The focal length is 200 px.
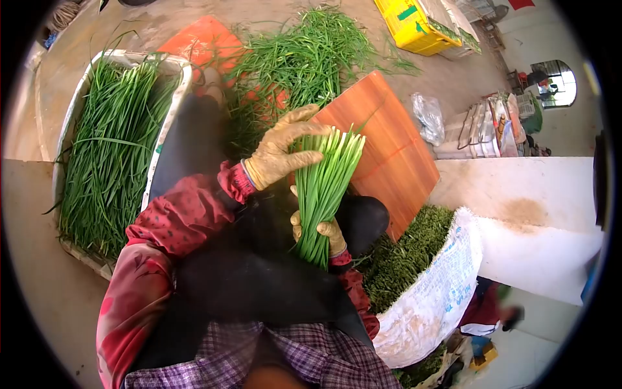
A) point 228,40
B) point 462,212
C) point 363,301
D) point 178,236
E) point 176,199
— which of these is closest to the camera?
point 178,236

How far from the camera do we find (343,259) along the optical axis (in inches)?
15.55

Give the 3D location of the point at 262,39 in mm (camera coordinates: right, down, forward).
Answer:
(-214, -704, 773)

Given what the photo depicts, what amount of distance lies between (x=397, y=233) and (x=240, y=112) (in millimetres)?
774

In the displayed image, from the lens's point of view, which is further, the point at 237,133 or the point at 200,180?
the point at 237,133

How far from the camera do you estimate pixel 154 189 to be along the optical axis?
13.82 inches

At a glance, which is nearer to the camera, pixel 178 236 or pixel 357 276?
pixel 178 236

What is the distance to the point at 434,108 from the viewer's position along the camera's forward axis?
37.98 inches

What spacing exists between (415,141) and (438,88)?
0.986 meters

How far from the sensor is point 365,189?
621 mm

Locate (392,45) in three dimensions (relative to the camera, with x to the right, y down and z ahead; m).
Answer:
(0.596, -0.954, 1.036)

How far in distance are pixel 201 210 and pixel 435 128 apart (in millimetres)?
1249

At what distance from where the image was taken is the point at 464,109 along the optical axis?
1.335 m

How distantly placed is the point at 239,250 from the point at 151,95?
50.4cm

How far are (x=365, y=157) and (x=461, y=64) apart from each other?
2188mm

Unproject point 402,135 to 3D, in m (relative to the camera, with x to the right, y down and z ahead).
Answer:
(0.361, -0.177, 0.668)

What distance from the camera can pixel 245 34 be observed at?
747 millimetres

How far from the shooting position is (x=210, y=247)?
261 millimetres

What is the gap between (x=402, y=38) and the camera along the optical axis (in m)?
0.995

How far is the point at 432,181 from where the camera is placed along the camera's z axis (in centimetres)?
73.8

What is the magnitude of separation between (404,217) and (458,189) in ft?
1.350

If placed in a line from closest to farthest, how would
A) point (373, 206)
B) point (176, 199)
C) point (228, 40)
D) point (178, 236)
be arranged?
point (178, 236), point (176, 199), point (373, 206), point (228, 40)

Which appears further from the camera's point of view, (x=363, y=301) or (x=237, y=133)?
(x=237, y=133)
